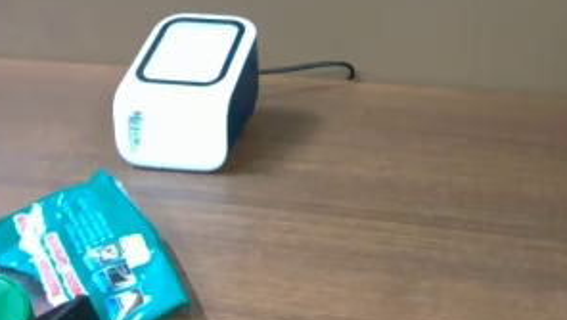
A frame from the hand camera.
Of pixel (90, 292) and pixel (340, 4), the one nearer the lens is pixel (90, 292).
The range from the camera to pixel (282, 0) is 0.614 metres.
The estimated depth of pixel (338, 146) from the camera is 0.521 metres.
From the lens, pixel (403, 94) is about 0.598 metres away.
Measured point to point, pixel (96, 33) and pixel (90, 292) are 0.393 metres apart.
